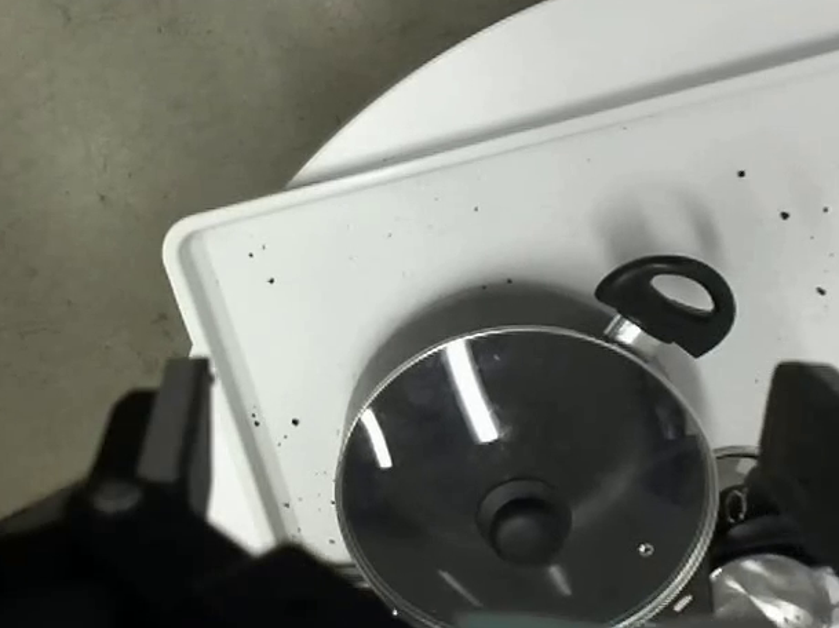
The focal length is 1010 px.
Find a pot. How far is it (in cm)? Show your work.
Location: (528, 497)
Endpoints: (342, 449), (707, 440)
Apparent size = √((707 - 342)² + (449 - 440)²) = 365 px
Actual size ≈ 23.8 cm
Distance from the camera = focal length · actual size / apparent size = 1010 · 23.8 / 365 = 65.9 cm
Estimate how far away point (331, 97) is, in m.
1.47
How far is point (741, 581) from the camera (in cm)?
77.6
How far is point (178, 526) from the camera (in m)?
0.11
